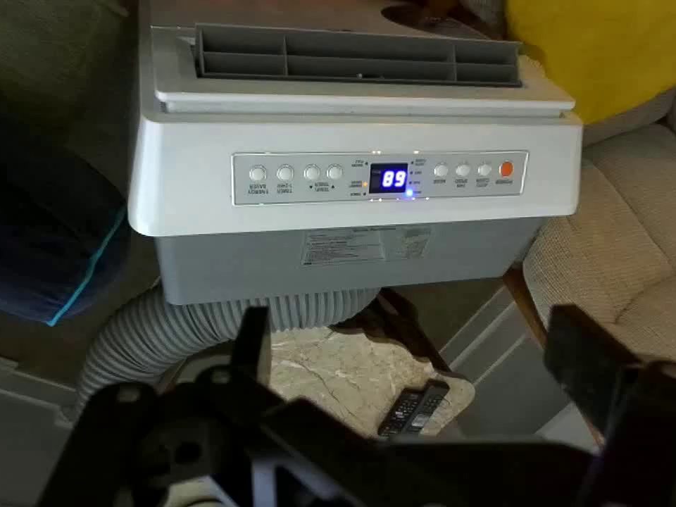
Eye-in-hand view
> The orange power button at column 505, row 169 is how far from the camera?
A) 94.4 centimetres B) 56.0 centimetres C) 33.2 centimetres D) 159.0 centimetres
B
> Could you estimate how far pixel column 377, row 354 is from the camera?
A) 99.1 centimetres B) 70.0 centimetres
A
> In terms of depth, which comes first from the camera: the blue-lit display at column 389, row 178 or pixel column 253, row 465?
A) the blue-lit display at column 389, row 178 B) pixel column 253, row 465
B
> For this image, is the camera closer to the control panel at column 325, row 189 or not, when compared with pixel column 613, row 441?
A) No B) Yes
A
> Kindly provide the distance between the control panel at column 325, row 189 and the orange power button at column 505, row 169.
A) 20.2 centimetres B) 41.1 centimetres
A
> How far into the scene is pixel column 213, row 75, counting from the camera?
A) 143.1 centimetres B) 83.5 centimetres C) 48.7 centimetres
C
